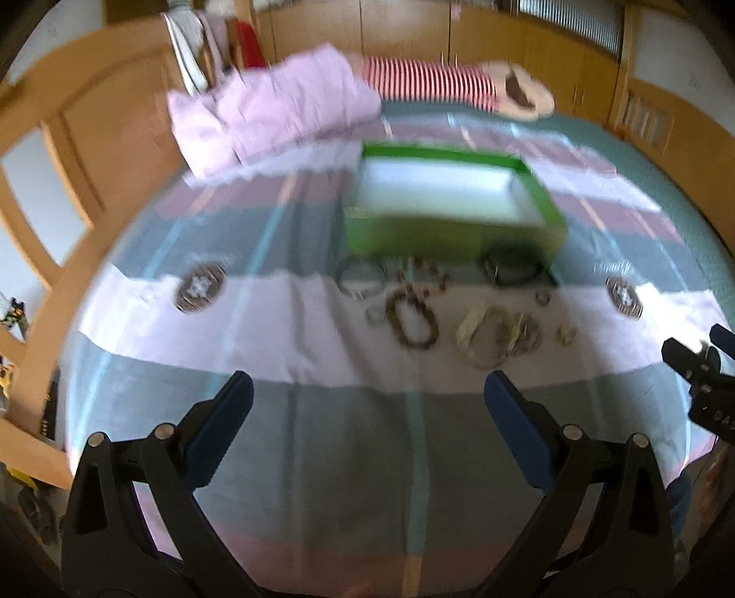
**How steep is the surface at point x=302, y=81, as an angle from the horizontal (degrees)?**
27

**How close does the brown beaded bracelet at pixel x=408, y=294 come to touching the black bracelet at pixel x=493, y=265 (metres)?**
0.092

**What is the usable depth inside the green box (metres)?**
0.068

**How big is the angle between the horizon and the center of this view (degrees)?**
53

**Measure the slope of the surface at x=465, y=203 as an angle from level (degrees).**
0

